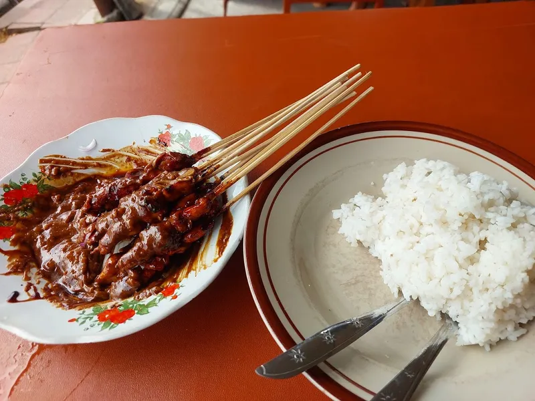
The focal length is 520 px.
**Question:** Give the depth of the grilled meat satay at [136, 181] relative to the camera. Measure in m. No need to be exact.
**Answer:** ~0.39 metres

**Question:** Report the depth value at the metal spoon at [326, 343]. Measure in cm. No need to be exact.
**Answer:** ~30 centimetres

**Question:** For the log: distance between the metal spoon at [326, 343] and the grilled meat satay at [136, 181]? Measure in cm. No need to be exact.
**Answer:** ~19 centimetres

